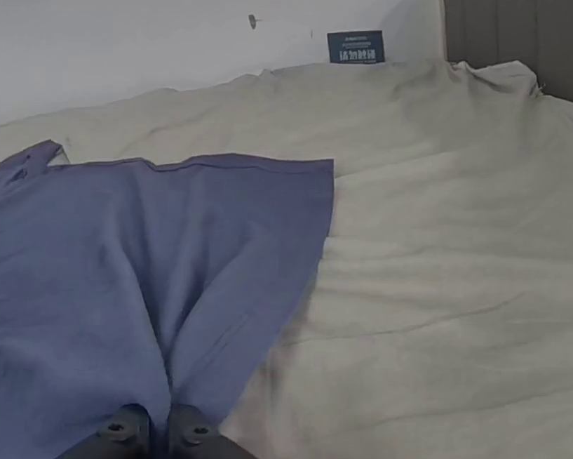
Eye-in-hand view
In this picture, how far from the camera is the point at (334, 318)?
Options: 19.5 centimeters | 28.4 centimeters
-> 28.4 centimeters
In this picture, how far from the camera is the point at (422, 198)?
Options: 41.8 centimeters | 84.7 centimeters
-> 41.8 centimeters
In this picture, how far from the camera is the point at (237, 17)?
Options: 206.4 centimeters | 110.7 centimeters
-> 110.7 centimeters
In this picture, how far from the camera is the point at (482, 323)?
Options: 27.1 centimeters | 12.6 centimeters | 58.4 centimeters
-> 27.1 centimeters
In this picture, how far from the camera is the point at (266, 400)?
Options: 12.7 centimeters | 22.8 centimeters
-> 22.8 centimeters
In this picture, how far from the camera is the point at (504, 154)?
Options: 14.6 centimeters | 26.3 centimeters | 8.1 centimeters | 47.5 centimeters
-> 47.5 centimeters
